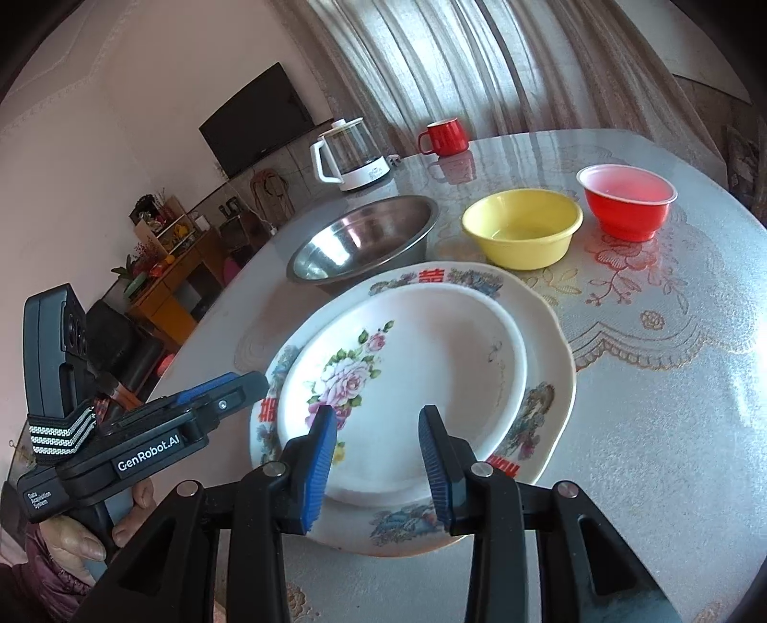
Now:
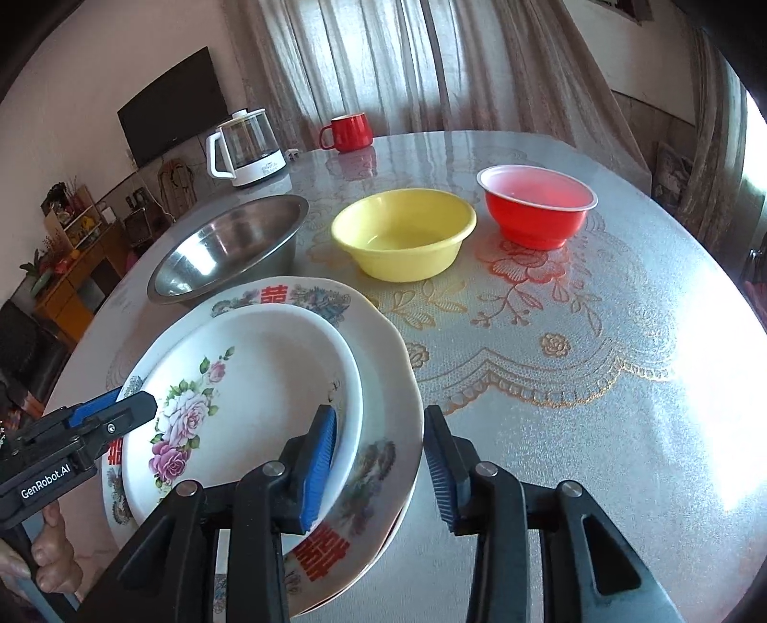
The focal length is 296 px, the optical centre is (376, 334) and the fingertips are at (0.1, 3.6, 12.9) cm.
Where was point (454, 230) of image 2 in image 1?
[566, 224]
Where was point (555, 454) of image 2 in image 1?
[656, 407]
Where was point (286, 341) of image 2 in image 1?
[448, 314]
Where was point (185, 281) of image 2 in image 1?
[321, 268]
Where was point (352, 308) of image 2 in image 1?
[505, 287]
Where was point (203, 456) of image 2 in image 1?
[366, 413]
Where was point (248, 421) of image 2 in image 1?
[411, 381]
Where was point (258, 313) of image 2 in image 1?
[420, 291]
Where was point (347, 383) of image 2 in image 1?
[513, 345]
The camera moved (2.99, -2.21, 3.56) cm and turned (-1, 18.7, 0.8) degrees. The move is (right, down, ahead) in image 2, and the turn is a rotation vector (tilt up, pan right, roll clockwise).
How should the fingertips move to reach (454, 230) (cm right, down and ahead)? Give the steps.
In image 1: (566, 224)
Lens distortion: too large to triangulate
Estimated depth ≈ 22.5 cm
Right of the camera ≈ 6.4 cm
Down from the camera ≈ -8.5 cm
Offset = (right, down, depth) − fingertips = (6.4, -8.5, 22.5) − (0.1, 3.6, 12.9) = (6.3, -12.1, 9.6) cm
If I closed now, would that point be between the fingertips? no
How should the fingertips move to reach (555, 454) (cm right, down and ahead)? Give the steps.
In image 1: (656, 407)
Lens distortion: large, but it mostly cancels out here
Without the rotation = (656, 407) rotated by (1, -18.7, -0.8) degrees = (512, 385)
Disparity in y = 385 − 454 = -69 px
Pixels from centre = 385 − 334 = 51 px
Depth = (focal length × move down − pixels from centre × move ahead) ÷ disparity = (296 × (-2.21) − 51 × 3.56) ÷ (-69) = (-654.16 − 181.56) ÷ (-69) = -835.72 ÷ (-69) = 12.1 cm
Right of the camera ≈ 9.1 cm
Down from the camera ≈ 6.1 cm
Offset = (right, down, depth) − fingertips = (9.1, 6.1, 12.1) − (0.1, 3.6, 12.9) = (9.0, 2.5, -0.8) cm
If I closed now, would that point be between the fingertips? no
